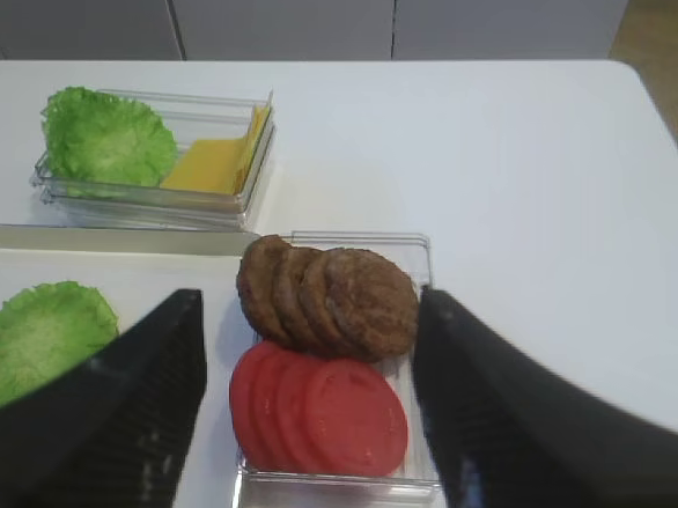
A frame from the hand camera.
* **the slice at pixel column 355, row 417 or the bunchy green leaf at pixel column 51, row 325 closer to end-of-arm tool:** the slice
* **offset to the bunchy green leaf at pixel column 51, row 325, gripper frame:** left by 0.205 m, down by 0.175 m, forward by 0.292 m
